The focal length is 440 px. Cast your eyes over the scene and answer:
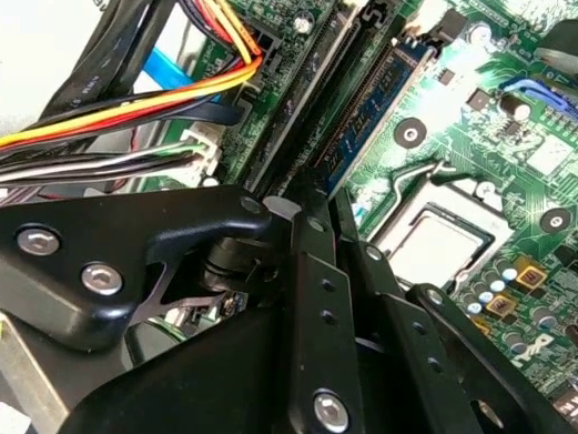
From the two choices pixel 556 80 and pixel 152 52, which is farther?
pixel 556 80

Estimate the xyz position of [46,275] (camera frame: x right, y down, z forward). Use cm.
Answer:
(-3.8, 0.9, 6.7)

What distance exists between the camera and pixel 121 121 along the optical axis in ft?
0.37

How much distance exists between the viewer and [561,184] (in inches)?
6.85

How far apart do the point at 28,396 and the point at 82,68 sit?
7.1cm

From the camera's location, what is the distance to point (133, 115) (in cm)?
11.4

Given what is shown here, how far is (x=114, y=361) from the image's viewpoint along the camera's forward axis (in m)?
0.07

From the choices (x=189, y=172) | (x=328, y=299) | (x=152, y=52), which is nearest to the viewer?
(x=328, y=299)

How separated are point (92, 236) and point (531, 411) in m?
0.10

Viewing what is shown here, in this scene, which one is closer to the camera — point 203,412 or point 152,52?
point 203,412

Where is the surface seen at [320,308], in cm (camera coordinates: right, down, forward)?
(0.6, 1.8, 8.6)

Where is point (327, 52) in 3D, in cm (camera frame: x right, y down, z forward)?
(1.1, -4.8, 12.8)

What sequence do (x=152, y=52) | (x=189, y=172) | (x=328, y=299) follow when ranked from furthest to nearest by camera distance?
(x=189, y=172) > (x=152, y=52) > (x=328, y=299)

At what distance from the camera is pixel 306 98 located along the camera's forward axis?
0.469 feet

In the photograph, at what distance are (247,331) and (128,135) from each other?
0.406ft

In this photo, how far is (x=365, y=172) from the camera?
0.566 feet

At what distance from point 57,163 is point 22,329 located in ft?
0.20

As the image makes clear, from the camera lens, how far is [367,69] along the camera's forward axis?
0.15 metres

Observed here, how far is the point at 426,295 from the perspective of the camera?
4.76 inches

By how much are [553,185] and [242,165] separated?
0.404ft

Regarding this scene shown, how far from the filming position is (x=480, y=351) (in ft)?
0.35

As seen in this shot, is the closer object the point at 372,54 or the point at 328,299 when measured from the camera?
the point at 328,299

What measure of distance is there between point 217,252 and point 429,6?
9.2 centimetres
